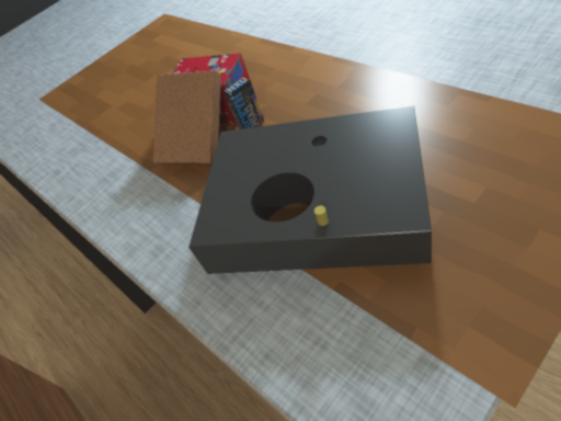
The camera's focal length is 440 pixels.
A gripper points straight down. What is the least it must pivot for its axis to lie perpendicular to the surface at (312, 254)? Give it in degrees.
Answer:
90
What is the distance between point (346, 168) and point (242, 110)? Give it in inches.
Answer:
5.9
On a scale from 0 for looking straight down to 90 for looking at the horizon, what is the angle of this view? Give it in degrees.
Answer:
43
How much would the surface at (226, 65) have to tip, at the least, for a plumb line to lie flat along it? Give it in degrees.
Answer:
89
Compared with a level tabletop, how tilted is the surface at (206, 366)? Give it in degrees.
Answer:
0
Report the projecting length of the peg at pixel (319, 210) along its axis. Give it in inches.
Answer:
0.5
